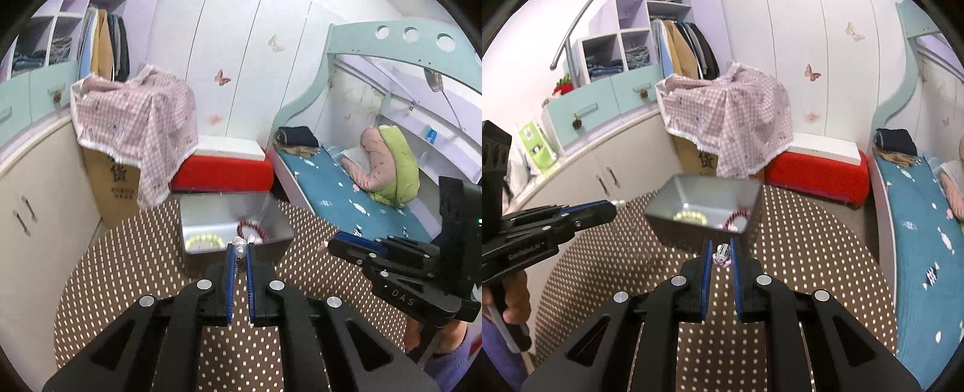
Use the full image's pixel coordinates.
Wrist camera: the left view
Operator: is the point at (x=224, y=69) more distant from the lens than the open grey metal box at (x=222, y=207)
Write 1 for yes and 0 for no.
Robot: 1
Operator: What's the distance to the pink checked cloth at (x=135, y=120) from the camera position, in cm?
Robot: ~61.5 centimetres
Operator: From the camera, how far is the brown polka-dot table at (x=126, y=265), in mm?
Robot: ~219 millimetres
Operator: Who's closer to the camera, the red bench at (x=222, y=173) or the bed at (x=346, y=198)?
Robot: the bed
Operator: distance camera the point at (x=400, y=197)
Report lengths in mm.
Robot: ~1042 millimetres
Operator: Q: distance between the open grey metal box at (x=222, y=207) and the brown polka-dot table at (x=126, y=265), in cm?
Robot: ~17.4 centimetres
